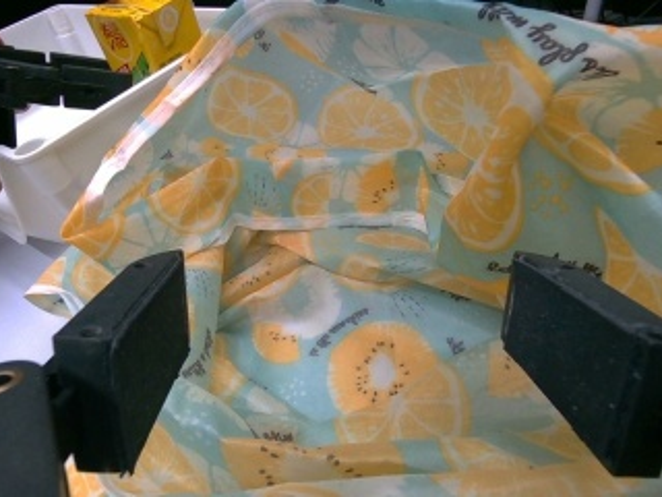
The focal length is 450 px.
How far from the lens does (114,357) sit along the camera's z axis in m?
0.065

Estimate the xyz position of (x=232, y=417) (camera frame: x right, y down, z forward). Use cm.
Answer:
(-3.0, 5.2, 13.7)

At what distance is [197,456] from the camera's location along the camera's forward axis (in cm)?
12.8

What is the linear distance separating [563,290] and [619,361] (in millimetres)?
15

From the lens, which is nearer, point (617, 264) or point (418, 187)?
point (617, 264)

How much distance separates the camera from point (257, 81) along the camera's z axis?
0.701ft

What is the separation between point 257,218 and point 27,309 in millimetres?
154

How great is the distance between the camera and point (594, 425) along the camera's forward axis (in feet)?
0.249

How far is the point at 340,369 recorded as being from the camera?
7.67 inches

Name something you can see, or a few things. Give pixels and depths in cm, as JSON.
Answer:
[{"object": "cloth", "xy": [445, 156], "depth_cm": 20.1}]

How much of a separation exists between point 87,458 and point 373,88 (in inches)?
6.85

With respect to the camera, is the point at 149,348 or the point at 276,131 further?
the point at 276,131

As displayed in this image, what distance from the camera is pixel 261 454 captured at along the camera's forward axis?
0.389 ft

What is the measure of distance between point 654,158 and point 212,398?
0.138 m

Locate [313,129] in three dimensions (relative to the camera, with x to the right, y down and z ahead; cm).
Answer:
(-1.0, -6.3, 23.7)

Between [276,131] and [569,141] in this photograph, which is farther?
[276,131]

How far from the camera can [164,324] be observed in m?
0.086

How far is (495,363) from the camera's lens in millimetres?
162
